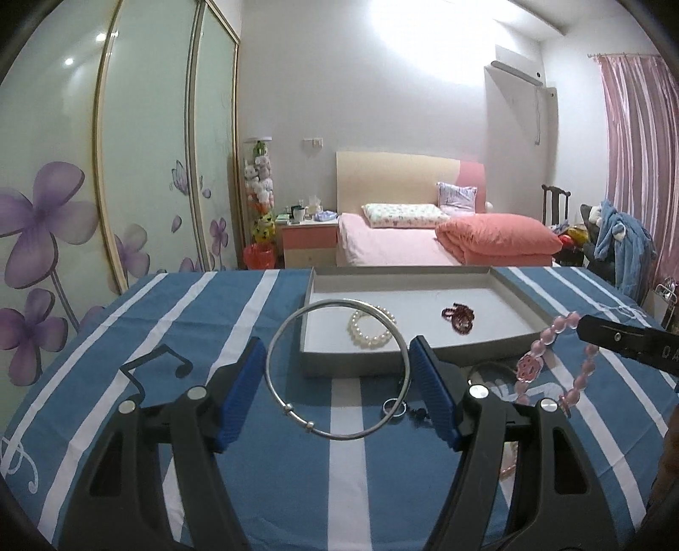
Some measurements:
Q: In terms of distance to the camera, which is greater: the grey tray @ x=365, y=367 or pixel x=406, y=115?
Options: pixel x=406, y=115 | the grey tray @ x=365, y=367
A: pixel x=406, y=115
Q: I want the one farther from the camera, pixel x=386, y=343 or pixel x=404, y=193.
Options: pixel x=404, y=193 | pixel x=386, y=343
A: pixel x=404, y=193
Q: Tell which is farther away: pixel x=488, y=243 or pixel x=500, y=168.
Options: pixel x=488, y=243 | pixel x=500, y=168
A: pixel x=500, y=168
Q: Compute the norm of the vector from pixel x=223, y=459 to pixel x=500, y=168.
Options: 305 centimeters | 183 centimeters
A: 305 centimeters
Q: Looking at this photo, what's the depth of pixel x=282, y=206?
Options: 227 centimeters | 54 centimeters | 110 centimeters
A: 227 centimeters
Q: At what distance from the camera does pixel x=223, y=459 appear?
Options: 9 centimeters | 15 centimeters
A: 15 centimeters
